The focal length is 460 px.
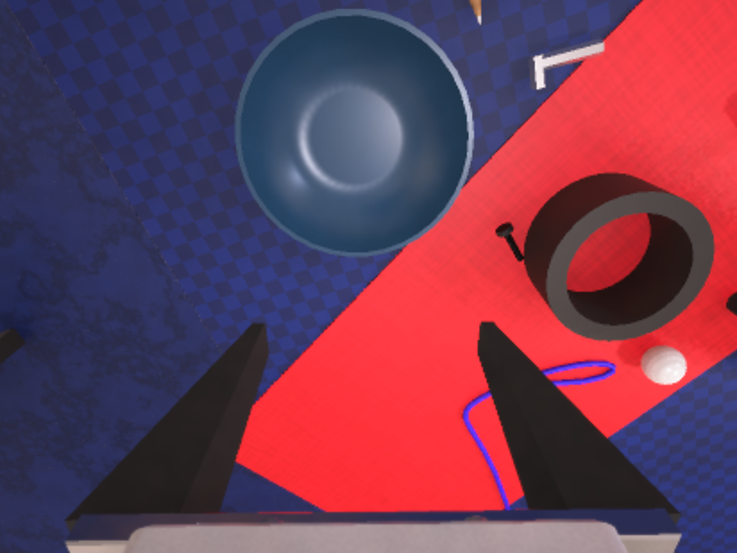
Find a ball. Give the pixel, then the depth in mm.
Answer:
(664, 364), 338 mm

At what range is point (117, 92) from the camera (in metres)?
0.287

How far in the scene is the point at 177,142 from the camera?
29.9 cm

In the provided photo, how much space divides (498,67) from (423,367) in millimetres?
222

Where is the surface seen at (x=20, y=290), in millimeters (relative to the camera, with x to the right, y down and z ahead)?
(-838, 37, 1126)

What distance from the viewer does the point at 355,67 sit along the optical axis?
0.274 metres

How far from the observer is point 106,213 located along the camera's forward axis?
1042 mm

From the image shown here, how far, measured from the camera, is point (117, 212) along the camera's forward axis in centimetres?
104.1

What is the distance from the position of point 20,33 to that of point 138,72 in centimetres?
86.7

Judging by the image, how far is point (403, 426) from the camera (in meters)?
0.398

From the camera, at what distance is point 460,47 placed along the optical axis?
0.275 meters

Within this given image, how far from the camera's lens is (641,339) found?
0.358 metres

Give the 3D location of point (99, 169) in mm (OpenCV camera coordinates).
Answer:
(-572, -227, 1001)

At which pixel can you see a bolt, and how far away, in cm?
(510, 240), 31.5 cm

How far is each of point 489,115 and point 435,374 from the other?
0.200 m

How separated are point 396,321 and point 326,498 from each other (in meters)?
0.207

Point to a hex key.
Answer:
(560, 59)

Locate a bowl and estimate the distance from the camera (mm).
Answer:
(355,133), 292 mm

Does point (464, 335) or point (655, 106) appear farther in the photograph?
point (464, 335)
